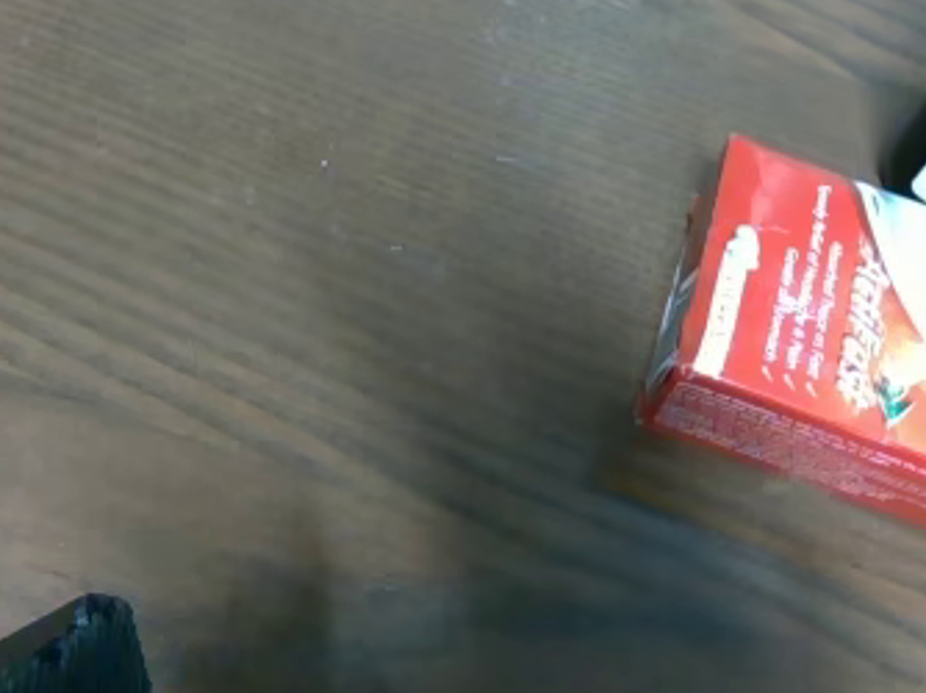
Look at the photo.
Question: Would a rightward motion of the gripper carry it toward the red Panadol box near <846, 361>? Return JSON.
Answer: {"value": true}

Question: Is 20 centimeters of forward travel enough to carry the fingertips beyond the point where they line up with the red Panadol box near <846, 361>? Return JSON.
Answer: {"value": true}

